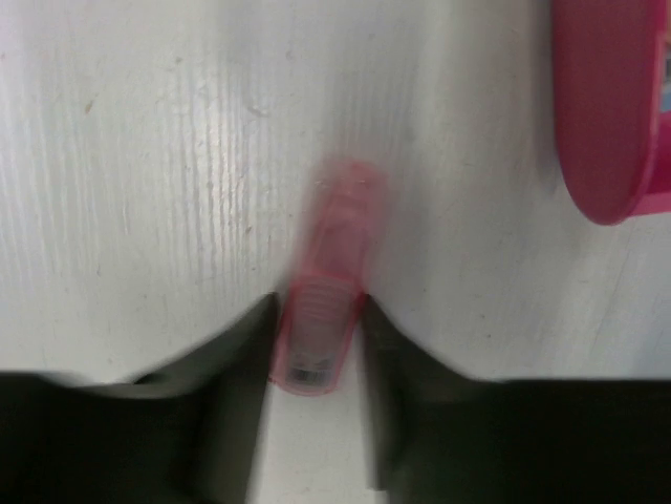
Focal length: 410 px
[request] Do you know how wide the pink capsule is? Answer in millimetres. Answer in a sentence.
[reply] That'd be about 24 millimetres.
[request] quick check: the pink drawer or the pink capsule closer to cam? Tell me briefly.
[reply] Going with the pink drawer.
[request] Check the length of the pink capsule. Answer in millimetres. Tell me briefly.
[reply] Approximately 88 millimetres.
